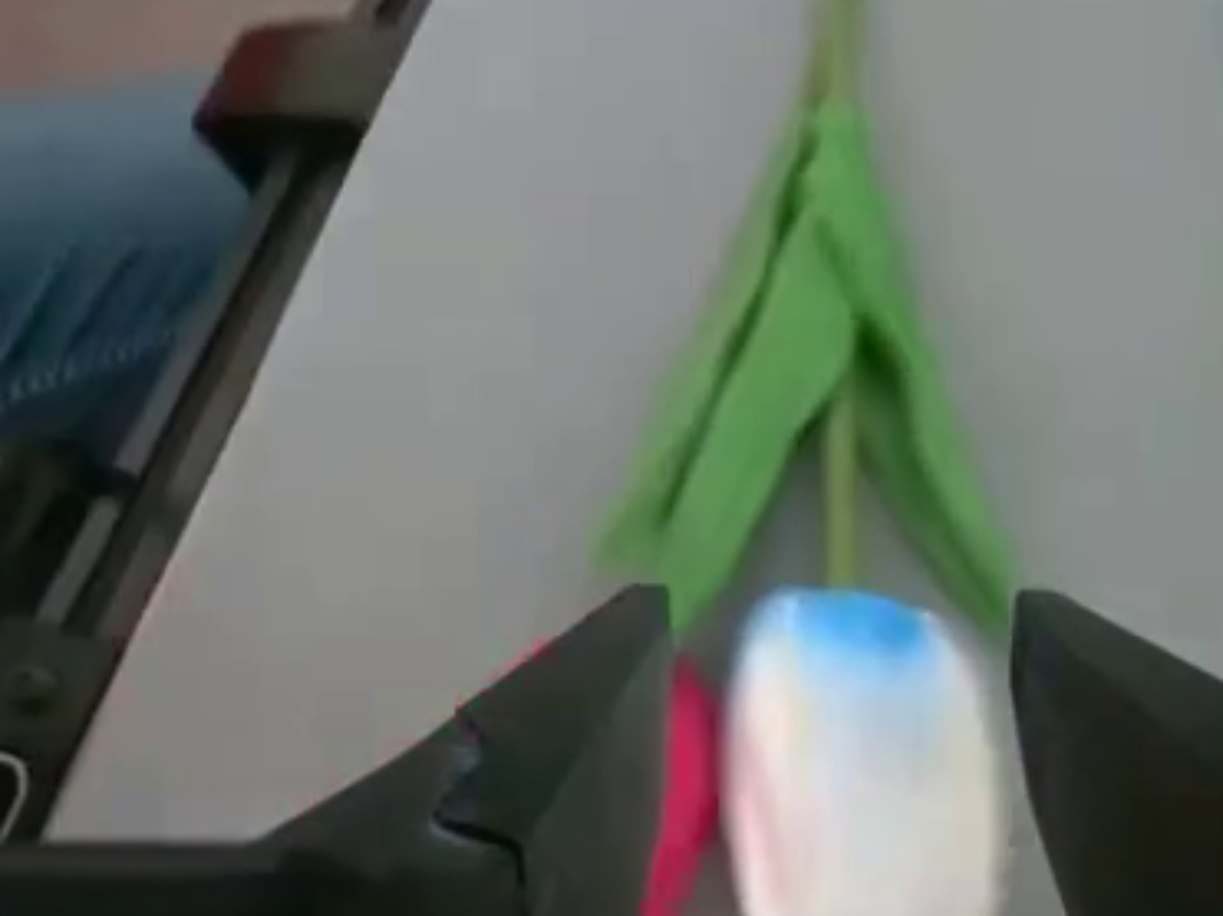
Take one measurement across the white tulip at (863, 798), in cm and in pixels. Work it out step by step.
Actual span ≈ 3.6 cm
Opposite edges: (720, 792), (1003, 804)
Span in pixels = √((1003 − 720)² + (804 − 792)²) = 283 px
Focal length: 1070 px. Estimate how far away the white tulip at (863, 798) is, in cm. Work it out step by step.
Depth = focal length × actual span ÷ span in pixels = 1070 × 3.6 ÷ 283 = 13.6 cm
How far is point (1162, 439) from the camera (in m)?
0.167
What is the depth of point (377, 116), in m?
0.214
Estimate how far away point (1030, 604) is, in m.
0.104
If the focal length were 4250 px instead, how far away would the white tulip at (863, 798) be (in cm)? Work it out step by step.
Depth = focal length × actual span ÷ span in pixels = 4250 × 3.6 ÷ 283 = 54.1 cm
